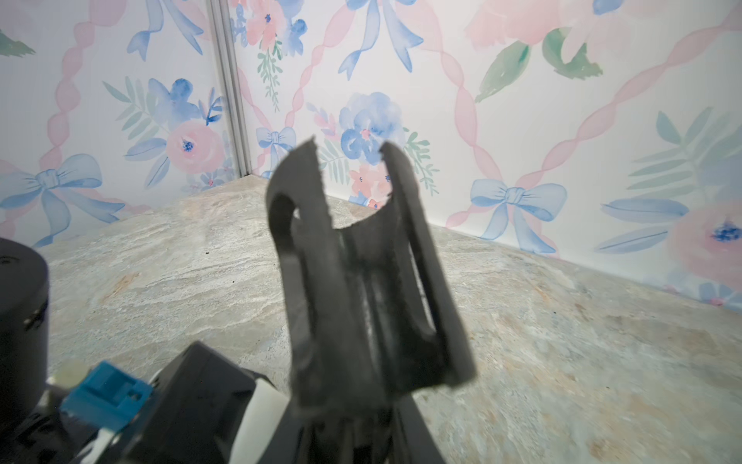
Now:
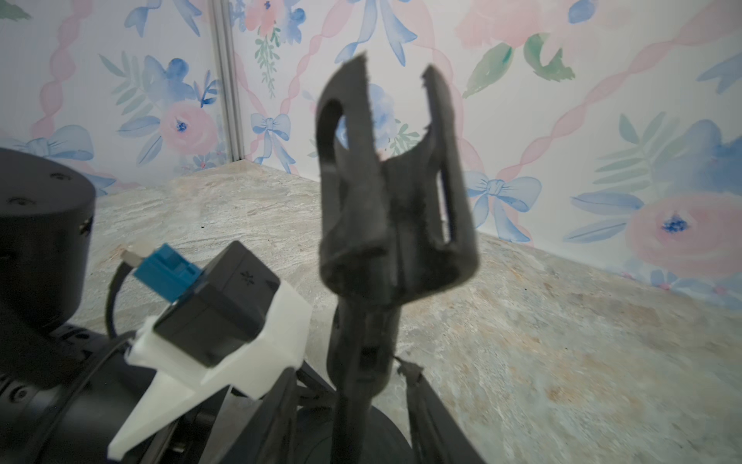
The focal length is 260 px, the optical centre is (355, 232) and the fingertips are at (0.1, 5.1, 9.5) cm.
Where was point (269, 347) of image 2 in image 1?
out of view
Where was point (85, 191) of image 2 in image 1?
[35, 276]
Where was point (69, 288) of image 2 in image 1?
[25, 383]
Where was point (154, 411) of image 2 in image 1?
out of view
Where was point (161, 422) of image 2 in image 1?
out of view
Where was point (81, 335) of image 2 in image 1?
[45, 427]
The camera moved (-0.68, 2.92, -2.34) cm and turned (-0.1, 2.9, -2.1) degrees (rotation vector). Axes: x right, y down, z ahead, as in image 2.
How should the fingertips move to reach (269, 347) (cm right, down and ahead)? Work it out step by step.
Match in image 1: out of view, so can't triangulate
Estimated depth ≈ 9.0 cm
Right of the camera ≈ -3.0 cm
Down from the camera ≈ 3.7 cm
Offset = (right, down, depth) - fingertips = (-3.0, 3.7, 9.0) - (0.1, 5.1, 9.5) = (-3.1, -1.4, -0.5) cm
Would the fingertips close on that exact spot? maybe
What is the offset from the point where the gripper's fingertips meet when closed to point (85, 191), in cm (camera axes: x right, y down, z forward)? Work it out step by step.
Match in image 1: (35, 276)
Lens distortion: small
With the camera's turn undone = (35, 276) rotated by (0.1, -2.9, 2.1) degrees = (-2, 266)
Disparity in x = -2 - 85 = -87 px
Pixels from centre = -2 - 355 = -357 px
Depth = (focal length · move right - pixels from centre · move ahead) / disparity = (260 · (-0.68) - (-357) · (-2.34)) / (-87) = (-176.8 - 835.38) / (-87) = -1012.18 / (-87) = 11.6 cm
Right of the camera = (x - centre x) · depth / focal length = (85 - 355) · 11.6 / 260 = -12.0 cm
Down from the camera = (y - centre y) · depth / focal length = (191 - 232) · 11.6 / 260 = -1.8 cm
Offset = (right, down, depth) - fingertips = (-12.0, -1.8, 11.6) - (0.1, 5.1, 9.5) = (-12.1, -6.9, 2.1) cm
Would the fingertips close on that exact spot? no
